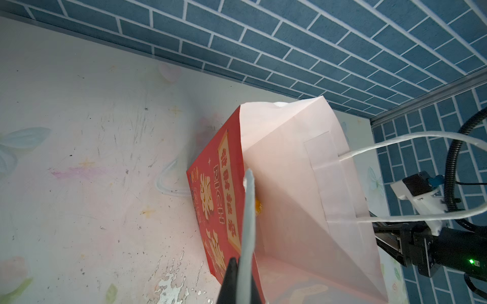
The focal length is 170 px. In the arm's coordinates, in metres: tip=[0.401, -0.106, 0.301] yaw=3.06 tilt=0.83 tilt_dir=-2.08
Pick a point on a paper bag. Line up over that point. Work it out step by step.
Paper bag: pixel (323, 194)
Going straight down, the gripper lands at: (177, 229)
Gap right in the picture: about 0.150 m
Gap up in the picture: about 0.047 m
Picture right, in the arm's axes = (cos(yaw), sin(yaw)) = (cos(3.06), sin(3.06)) = (-0.997, 0.082)
Picture up, in the arm's axes = (-sin(yaw), cos(yaw)) = (-0.082, -0.997)
Move = gap right * picture right + gap up * picture up = 0.150 * (-0.997, 0.082) + 0.047 * (-0.082, -0.997) = (-0.153, -0.035) m
Target = tip + move = (0.401, -0.106) + (-0.153, -0.035) = (0.248, -0.141) m
Length of the move = sqrt((-0.153)^2 + (-0.035)^2) = 0.157 m
Already lined up (within 0.02 m)? 0.157 >= 0.02, so no
